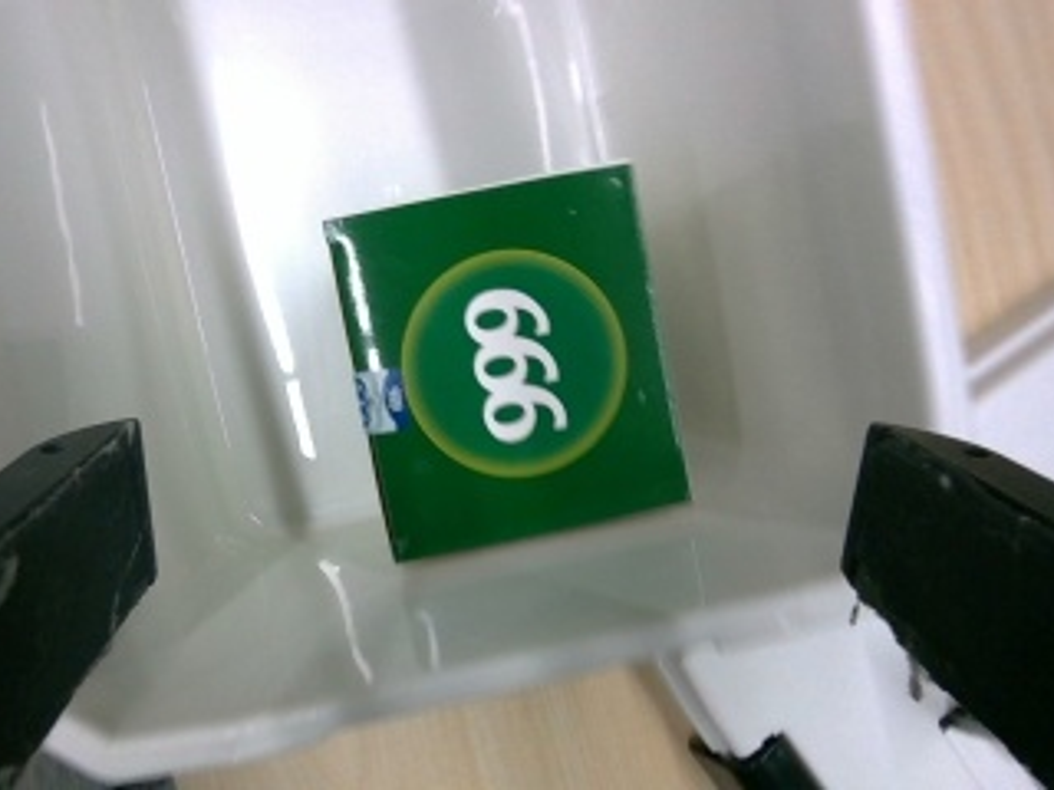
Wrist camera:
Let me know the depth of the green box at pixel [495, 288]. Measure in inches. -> 6.3 in
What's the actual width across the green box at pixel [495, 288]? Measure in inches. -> 2.7 in
